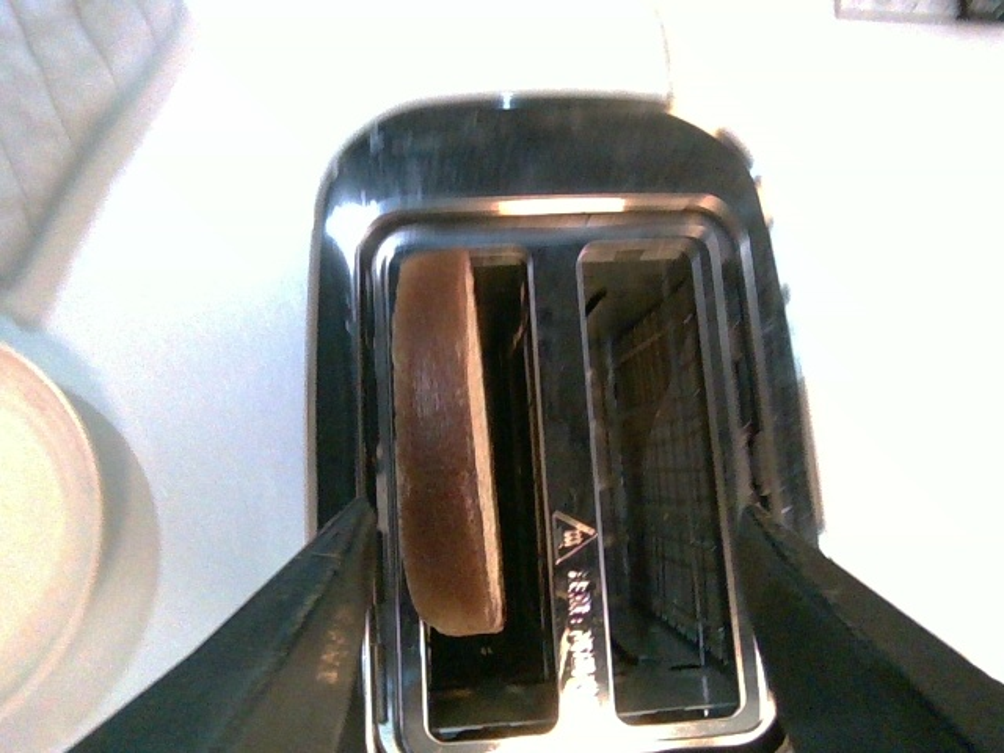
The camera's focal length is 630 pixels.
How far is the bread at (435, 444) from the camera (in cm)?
15.4
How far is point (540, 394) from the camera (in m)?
0.190
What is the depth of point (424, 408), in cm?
14.9
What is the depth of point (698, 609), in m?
0.209
